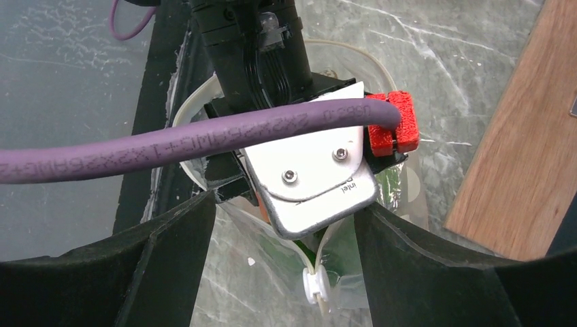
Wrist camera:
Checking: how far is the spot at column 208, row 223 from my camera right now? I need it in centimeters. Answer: Close to 14.0 cm.
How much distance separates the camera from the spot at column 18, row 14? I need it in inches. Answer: I'd say 19.3 in.
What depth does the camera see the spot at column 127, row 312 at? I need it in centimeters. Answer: Somewhere near 7.3 cm.
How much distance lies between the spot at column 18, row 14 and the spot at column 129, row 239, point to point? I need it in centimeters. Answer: About 63.6 cm.
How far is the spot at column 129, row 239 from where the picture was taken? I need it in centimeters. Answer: About 8.6 cm.
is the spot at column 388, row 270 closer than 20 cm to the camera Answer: yes
